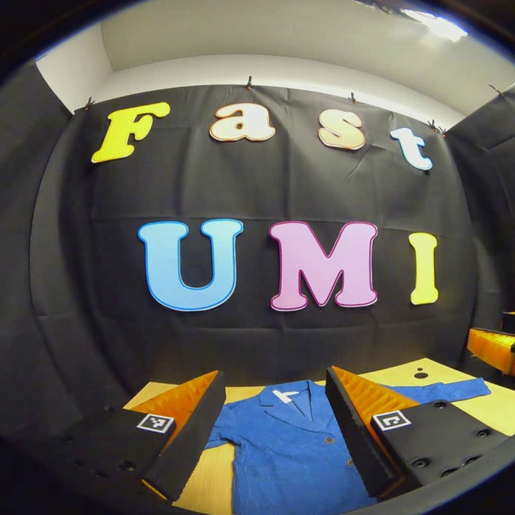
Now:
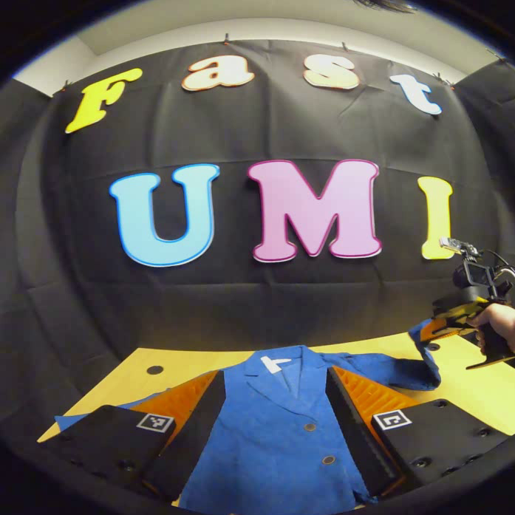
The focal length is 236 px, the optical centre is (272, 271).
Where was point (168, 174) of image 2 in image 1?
[197, 225]
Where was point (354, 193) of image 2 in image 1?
[357, 252]
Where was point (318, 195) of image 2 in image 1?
[327, 254]
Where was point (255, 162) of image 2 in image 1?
[275, 221]
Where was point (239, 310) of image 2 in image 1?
[253, 351]
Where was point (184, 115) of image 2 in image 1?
[211, 166]
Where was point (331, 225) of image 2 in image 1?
[337, 280]
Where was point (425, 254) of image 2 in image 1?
[413, 300]
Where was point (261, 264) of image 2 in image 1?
[277, 312]
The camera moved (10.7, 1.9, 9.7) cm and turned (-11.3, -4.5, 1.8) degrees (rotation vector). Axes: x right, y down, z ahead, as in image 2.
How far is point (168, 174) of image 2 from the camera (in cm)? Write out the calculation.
Same point in image 1: (197, 225)
Lens distortion: too large to triangulate
Depth by eye ≈ 57.3 cm
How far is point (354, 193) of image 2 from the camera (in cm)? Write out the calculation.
Same point in image 1: (357, 252)
Lens distortion: too large to triangulate
Depth by eye ≈ 62.1 cm
